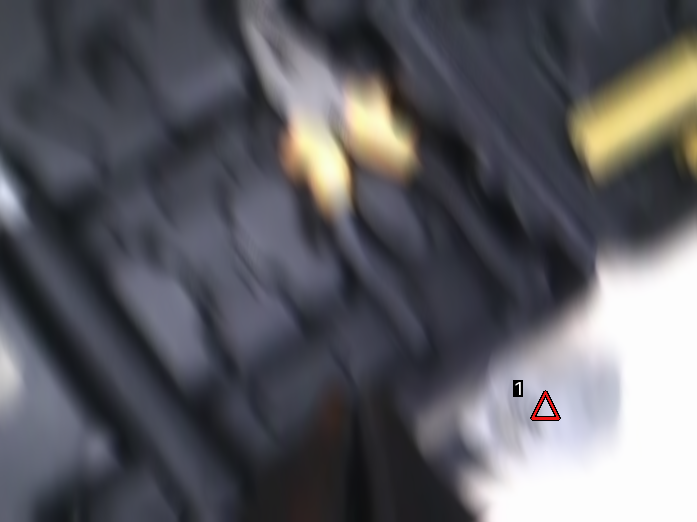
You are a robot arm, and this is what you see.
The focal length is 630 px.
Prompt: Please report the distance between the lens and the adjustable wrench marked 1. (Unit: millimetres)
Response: 231 mm

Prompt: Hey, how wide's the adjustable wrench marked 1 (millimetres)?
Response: 37 mm

